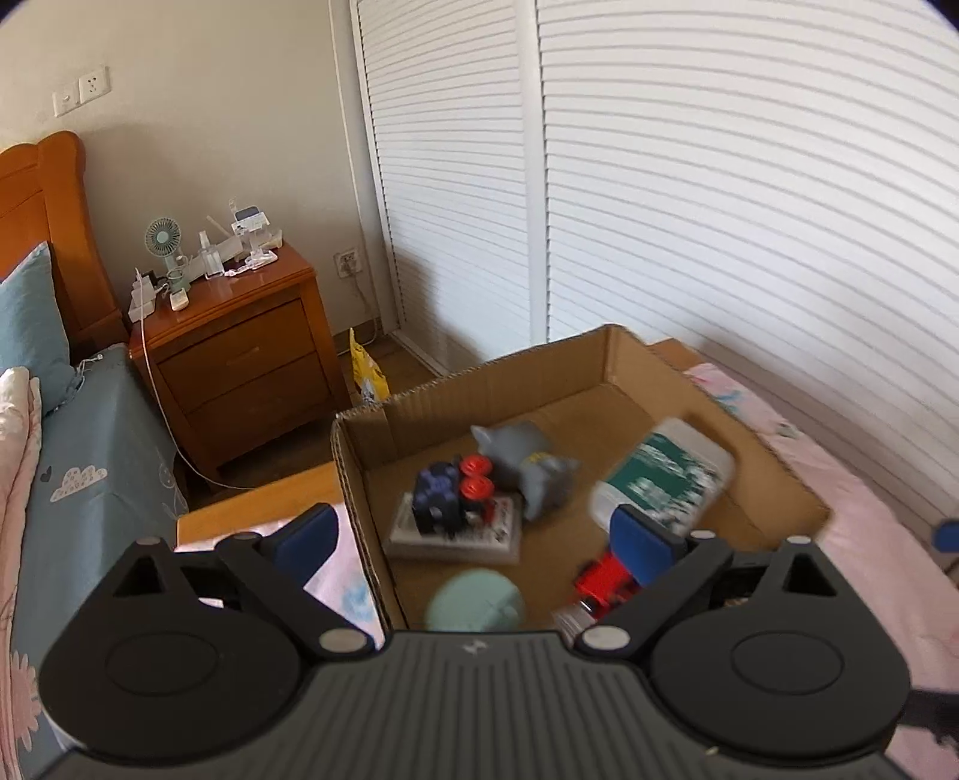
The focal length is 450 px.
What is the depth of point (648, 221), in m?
0.534
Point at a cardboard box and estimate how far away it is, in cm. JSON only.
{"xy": [594, 391], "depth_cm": 40.0}
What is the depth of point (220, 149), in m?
0.953
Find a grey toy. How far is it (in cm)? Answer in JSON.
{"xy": [517, 448], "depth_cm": 29.7}
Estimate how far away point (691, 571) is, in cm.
7.8
